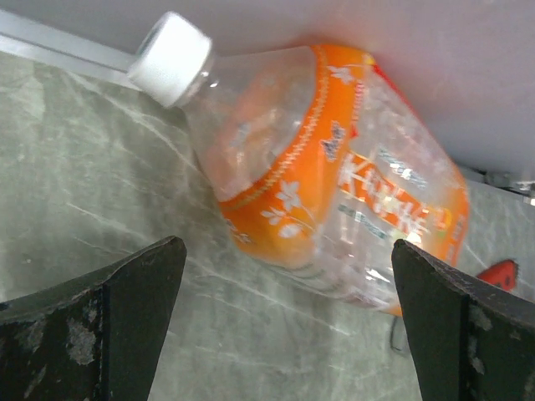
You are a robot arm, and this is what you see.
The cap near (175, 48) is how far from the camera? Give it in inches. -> 4.8 in.
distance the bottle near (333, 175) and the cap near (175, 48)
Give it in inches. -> 2.9 in.
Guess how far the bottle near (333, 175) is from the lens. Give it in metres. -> 0.148 m.
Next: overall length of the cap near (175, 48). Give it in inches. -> 1.1 in.
